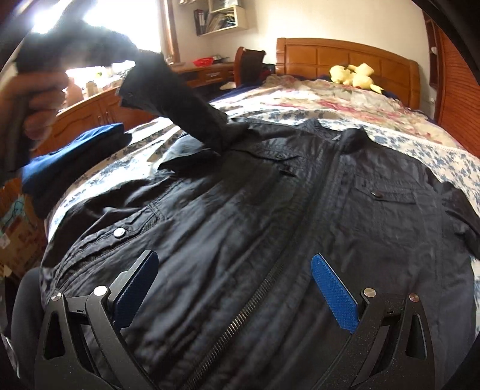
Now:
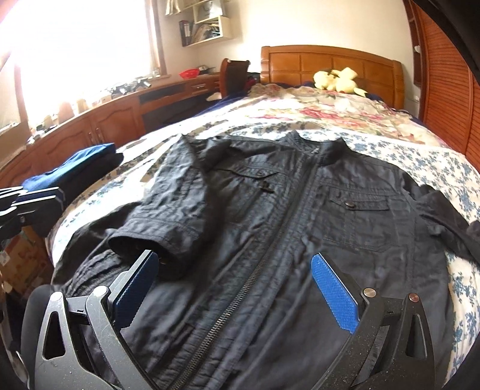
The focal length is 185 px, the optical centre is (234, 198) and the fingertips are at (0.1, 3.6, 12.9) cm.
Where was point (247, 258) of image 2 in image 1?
[269, 247]
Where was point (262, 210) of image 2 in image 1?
[283, 193]
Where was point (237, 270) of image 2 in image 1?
[256, 260]
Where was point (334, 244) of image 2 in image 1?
[365, 235]
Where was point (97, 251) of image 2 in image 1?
[91, 231]
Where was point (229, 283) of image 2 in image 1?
[247, 276]
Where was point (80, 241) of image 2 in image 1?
[73, 220]
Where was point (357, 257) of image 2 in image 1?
[389, 251]
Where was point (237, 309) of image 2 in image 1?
[256, 310]
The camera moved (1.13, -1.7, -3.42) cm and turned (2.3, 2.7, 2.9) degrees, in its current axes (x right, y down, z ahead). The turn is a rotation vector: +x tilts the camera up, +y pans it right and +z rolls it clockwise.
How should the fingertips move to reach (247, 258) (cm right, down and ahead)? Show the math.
Match in image 1: (269, 247)
Lens distortion: small
With the camera's turn undone = (269, 247) rotated by (-2.3, -2.7, -2.9) degrees = (263, 253)
Disparity in x = 263 - 247 = 16 px
Pixels from centre = 263 - 234 = 29 px
Depth = (focal length * move right - pixels from centre * move ahead) / disparity = (185 * 1.13 - 29 * (-3.42)) / 16 = (209.05 - (-99.18)) / 16 = 308.23 / 16 = 19.3 cm
Right of the camera ~ 1.4 cm
Down from the camera ~ 6.4 cm
Offset = (right, down, depth) - fingertips = (1.4, 6.4, 19.3) - (0.1, 3.6, 12.9) = (1.3, 2.8, 6.4) cm
Would the fingertips close on that exact spot? no
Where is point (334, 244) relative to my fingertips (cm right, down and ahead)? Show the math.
Match in image 1: (365, 235)
Lens distortion: too large to triangulate
Depth by eye ~ 19.9 cm
Right of the camera ~ 12.3 cm
Down from the camera ~ 5.6 cm
Offset = (right, down, depth) - fingertips = (12.3, 5.6, 19.9) - (0.1, 3.6, 12.9) = (12.2, 2.0, 7.0) cm
Would the fingertips close on that exact spot? no
